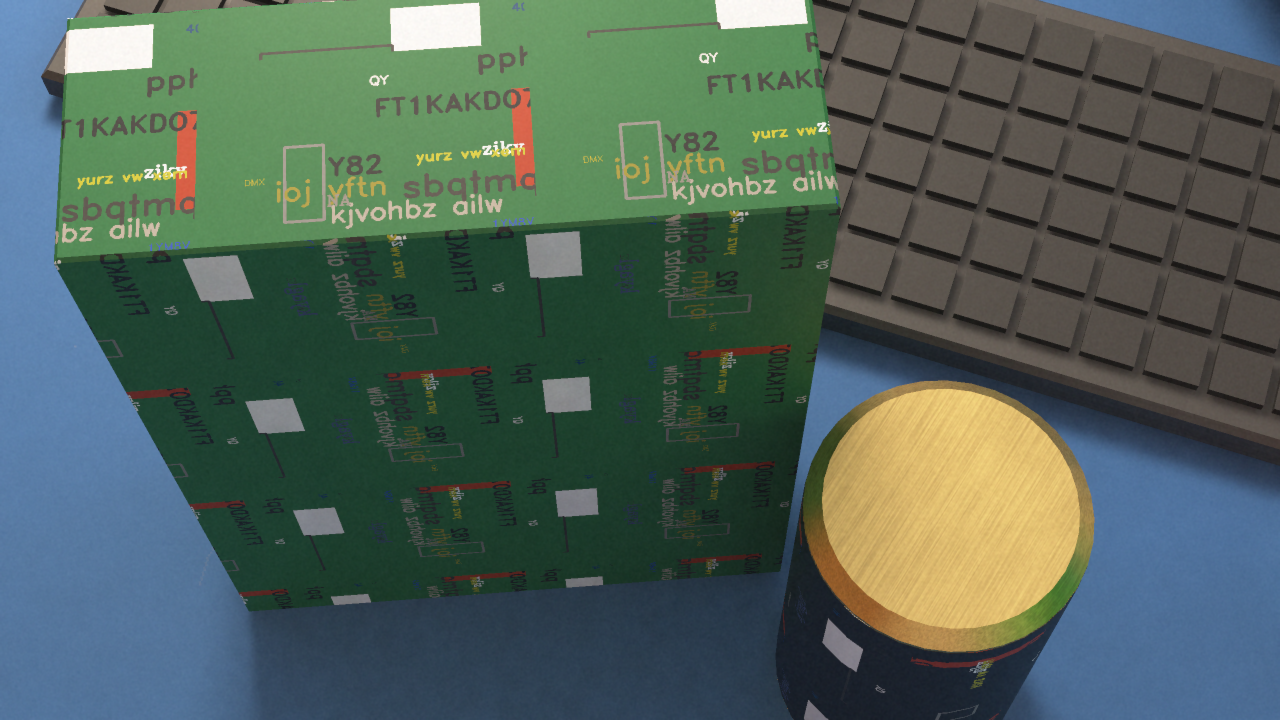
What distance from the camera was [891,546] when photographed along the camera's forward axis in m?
0.451

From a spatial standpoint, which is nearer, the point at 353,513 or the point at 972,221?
the point at 353,513

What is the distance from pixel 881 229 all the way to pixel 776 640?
129mm

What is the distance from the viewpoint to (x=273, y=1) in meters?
0.644

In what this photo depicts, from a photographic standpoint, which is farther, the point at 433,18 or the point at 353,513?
the point at 353,513

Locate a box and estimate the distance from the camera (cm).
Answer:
[459, 281], 40.5 cm

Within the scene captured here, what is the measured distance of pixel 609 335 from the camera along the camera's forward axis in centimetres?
43.2

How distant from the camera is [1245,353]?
588 millimetres

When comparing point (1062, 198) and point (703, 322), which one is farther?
point (1062, 198)

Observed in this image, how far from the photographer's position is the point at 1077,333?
1.949 feet

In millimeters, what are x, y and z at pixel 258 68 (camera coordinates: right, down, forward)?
(-76, -58, 404)

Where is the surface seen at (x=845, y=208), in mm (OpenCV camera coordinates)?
(62, -46, 613)

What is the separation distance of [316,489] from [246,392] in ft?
0.191

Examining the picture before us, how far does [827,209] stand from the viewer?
390 millimetres

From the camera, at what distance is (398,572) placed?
553mm

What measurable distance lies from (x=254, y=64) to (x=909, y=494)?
173 millimetres

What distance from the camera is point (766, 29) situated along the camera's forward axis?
40.7cm

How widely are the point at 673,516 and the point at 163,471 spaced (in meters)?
0.161
